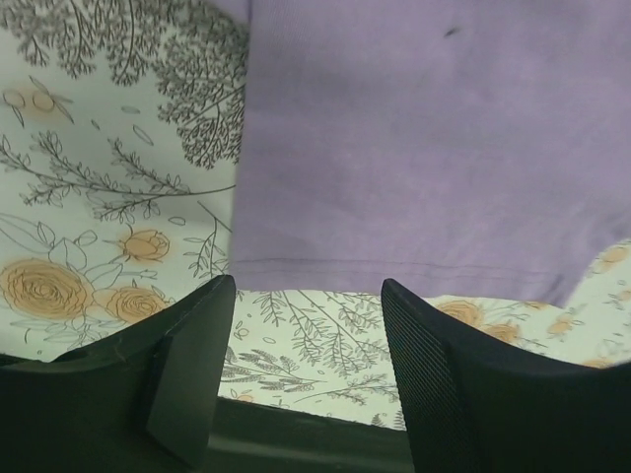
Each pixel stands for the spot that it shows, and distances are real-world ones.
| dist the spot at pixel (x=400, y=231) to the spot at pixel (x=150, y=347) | 0.13 m. |
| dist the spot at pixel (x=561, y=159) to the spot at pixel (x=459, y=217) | 0.05 m. |
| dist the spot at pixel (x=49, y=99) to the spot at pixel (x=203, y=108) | 0.05 m. |
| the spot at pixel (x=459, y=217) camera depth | 0.18 m. |
